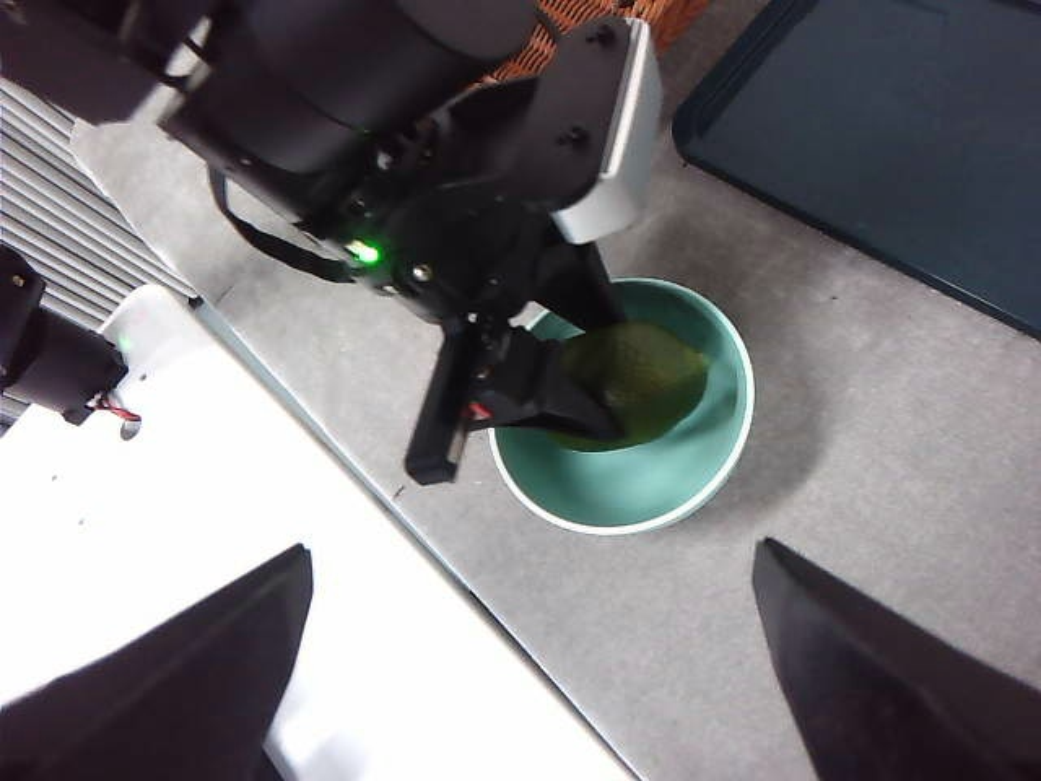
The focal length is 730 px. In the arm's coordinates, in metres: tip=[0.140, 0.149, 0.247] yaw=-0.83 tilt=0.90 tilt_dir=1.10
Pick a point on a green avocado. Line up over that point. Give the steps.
Green avocado: at (635, 366)
Spot straight below the gripper: (748, 678)
Error right in the picture: about -0.017 m
Error up in the picture: about 0.108 m
Picture right, in the arm's axes = (cos(yaw), sin(yaw)) = (cos(-0.83), sin(-0.83)) = (0.675, -0.738)
Picture up, in the arm's axes = (-sin(yaw), cos(yaw)) = (0.738, 0.675)
Move = error right * picture right + error up * picture up = -0.017 * (0.675, -0.738) + 0.108 * (0.738, 0.675) = (0.068, 0.085) m
New position = tip + move = (0.140, 0.149) + (0.068, 0.085) = (0.208, 0.234) m
Length of the move = sqrt(0.068^2 + 0.085^2) = 0.109 m
Lined up to begin with (within 0.02 m)? 0.109 >= 0.02, so no
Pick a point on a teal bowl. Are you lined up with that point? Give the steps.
Teal bowl: at (644, 487)
Spot straight below the gripper: (748, 678)
Error right in the picture: about -0.036 m
Error up in the picture: about 0.084 m
Picture right, in the arm's axes = (cos(yaw), sin(yaw)) = (cos(-0.83), sin(-0.83)) = (0.675, -0.738)
Picture up, in the arm's axes = (-sin(yaw), cos(yaw)) = (0.738, 0.675)
Move = error right * picture right + error up * picture up = -0.036 * (0.675, -0.738) + 0.084 * (0.738, 0.675) = (0.038, 0.083) m
New position = tip + move = (0.140, 0.149) + (0.038, 0.083) = (0.178, 0.232) m
Length of the move = sqrt(0.038^2 + 0.083^2) = 0.091 m
Lined up (within 0.02 m)? 0.091 >= 0.02, so no
